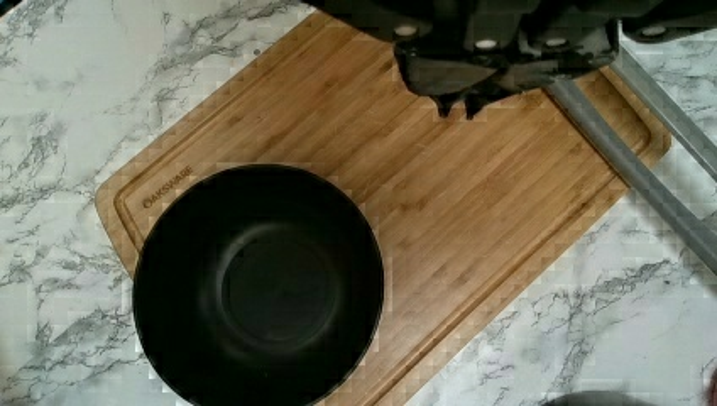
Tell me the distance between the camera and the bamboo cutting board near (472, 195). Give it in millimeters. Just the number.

422

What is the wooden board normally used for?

Cutting and chopping food

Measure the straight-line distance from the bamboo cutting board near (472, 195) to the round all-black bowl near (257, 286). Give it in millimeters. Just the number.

187

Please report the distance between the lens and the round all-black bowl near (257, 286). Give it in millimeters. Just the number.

413

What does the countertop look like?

White marble with grey veins

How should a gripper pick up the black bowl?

Grip its rim and keep it level

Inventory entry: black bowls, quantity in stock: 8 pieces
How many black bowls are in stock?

There are 8 black bowls in stock.

